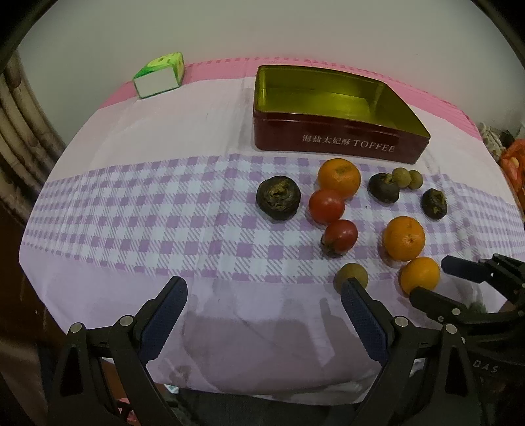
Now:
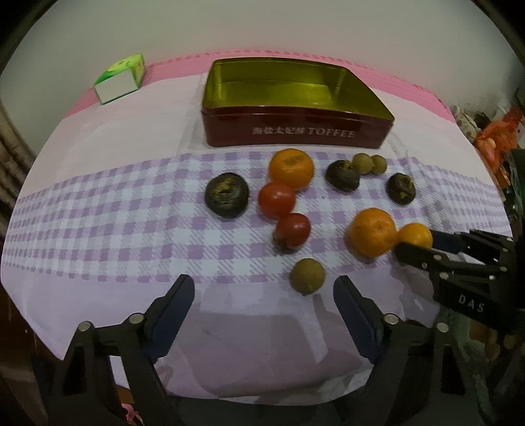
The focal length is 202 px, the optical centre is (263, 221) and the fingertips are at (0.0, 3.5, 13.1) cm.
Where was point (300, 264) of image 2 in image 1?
[346, 268]
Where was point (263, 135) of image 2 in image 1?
[311, 143]
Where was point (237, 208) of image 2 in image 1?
[288, 211]
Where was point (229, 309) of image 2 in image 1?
[273, 308]
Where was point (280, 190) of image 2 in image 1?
[331, 197]
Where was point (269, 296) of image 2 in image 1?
[314, 297]
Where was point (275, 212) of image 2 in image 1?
[325, 218]
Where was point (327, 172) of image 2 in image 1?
[369, 184]
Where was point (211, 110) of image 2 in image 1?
[263, 114]
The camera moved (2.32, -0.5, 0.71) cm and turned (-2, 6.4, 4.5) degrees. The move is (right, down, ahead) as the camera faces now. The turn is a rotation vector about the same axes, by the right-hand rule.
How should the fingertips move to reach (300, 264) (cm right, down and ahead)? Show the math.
Match in image 1: (346, 268)
Lens distortion: too large to triangulate
Depth ≈ 14.1 cm
Right of the camera ≈ 2.7 cm
Down from the camera ≈ 3.1 cm
From the fingertips = (right, down, depth) - fingertips = (2.7, 3.1, 14.1) - (0.0, 3.5, 13.1) = (2.7, -0.4, 1.0) cm
Would the fingertips close on that exact spot? maybe
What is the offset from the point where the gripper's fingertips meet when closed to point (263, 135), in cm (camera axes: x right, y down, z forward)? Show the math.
Match in image 1: (311, 143)
Lens distortion: too large to triangulate
Depth ≈ 20.2 cm
Right of the camera ≈ 0.0 cm
Down from the camera ≈ -9.3 cm
From the fingertips = (right, down, depth) - fingertips = (0.0, -9.3, 20.2) - (0.0, 3.5, 13.1) = (0.0, -12.8, 7.1) cm
Would the fingertips close on that exact spot? no
